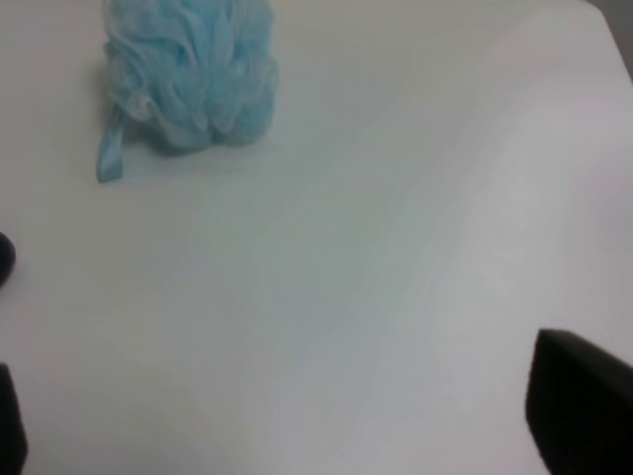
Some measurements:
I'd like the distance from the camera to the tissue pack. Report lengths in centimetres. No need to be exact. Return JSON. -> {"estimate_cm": null}
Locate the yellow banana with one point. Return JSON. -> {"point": null}
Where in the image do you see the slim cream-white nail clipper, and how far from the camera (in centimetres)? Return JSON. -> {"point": null, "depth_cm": null}
